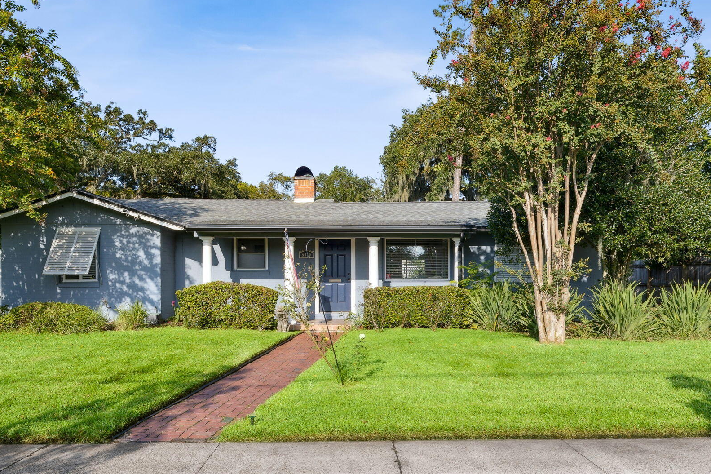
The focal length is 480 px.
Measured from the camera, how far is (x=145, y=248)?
13.5m

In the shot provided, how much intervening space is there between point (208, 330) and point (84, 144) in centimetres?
2632

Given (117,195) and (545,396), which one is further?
(117,195)

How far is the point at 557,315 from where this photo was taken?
368 inches

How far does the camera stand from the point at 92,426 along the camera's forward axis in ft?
16.2

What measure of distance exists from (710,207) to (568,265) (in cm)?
447

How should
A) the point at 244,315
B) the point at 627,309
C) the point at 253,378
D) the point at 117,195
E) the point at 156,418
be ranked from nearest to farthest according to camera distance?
the point at 156,418, the point at 253,378, the point at 627,309, the point at 244,315, the point at 117,195

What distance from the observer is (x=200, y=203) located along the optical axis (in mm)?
16853

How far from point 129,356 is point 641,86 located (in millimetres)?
10151

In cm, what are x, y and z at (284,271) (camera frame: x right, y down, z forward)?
(-204, 100, 1370)

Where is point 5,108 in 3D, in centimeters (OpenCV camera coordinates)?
(-697, -253, 962)

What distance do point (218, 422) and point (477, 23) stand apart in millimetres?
8047

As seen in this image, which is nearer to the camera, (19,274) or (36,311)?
(36,311)

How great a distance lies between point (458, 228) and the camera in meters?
13.2

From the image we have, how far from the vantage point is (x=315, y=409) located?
549cm

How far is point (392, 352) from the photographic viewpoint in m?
8.83

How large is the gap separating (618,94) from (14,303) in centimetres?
1565

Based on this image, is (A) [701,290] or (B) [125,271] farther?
(B) [125,271]

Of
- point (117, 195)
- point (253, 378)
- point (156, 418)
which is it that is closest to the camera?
point (156, 418)

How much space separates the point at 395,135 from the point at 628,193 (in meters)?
27.0

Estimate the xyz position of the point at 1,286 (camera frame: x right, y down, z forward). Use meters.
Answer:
(-10.03, 1.41, 13.51)

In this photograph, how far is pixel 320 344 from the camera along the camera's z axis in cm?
961

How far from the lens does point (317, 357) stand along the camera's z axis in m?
9.06
